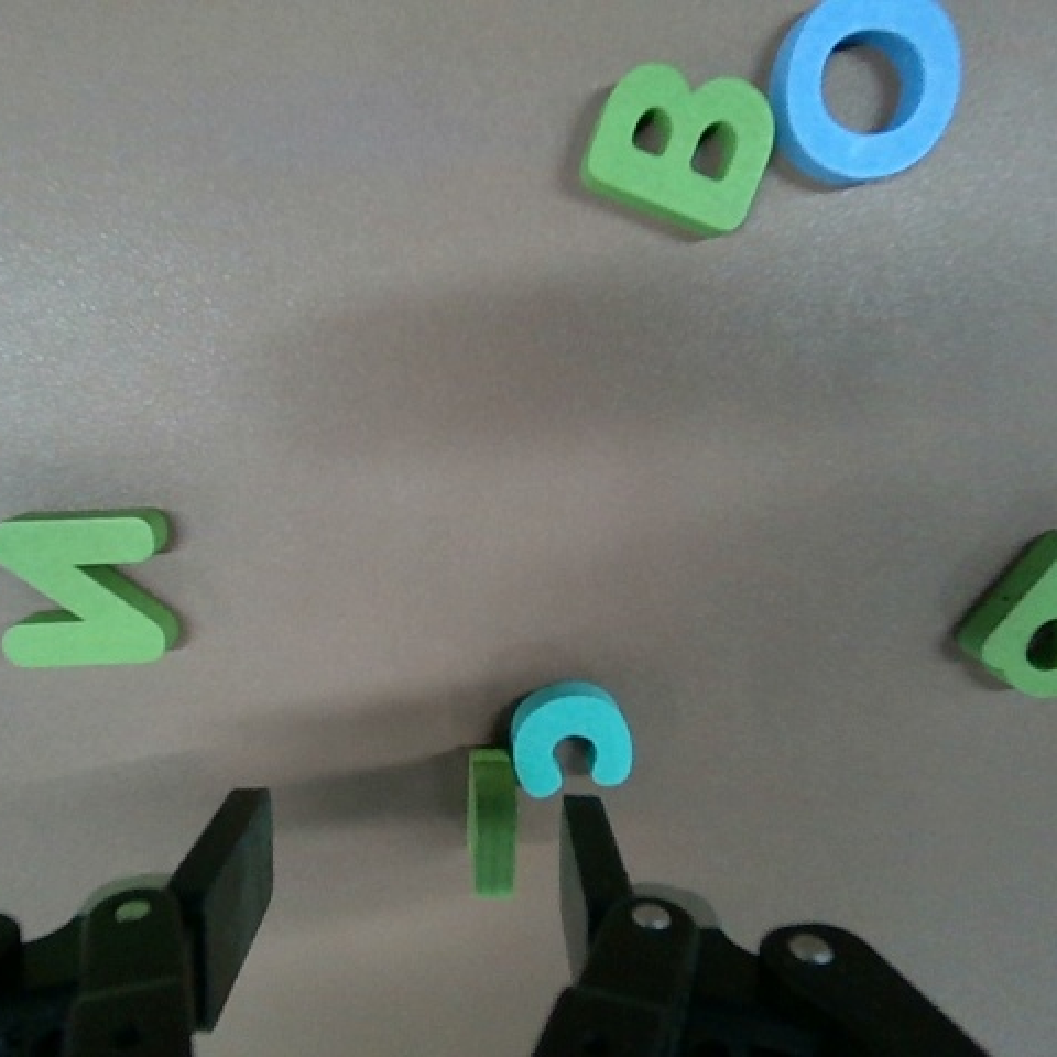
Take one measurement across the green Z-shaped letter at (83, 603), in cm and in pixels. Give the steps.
True span ≈ 3.0 cm
Edge pixels: (79, 514), (86, 663)
Span in the image = √((86 − 79)² + (663 − 514)²) = 149 px
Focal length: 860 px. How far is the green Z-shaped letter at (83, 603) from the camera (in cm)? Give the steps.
Depth = focal length × true span / span in the image = 860 × 3.0 / 149 = 17.3 cm
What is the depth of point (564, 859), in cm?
14.8
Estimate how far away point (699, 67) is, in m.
0.16
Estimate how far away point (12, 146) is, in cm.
15.3
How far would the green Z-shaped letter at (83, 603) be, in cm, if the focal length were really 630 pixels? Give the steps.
Depth = focal length × true span / span in the image = 630 × 3.0 / 149 = 12.7 cm
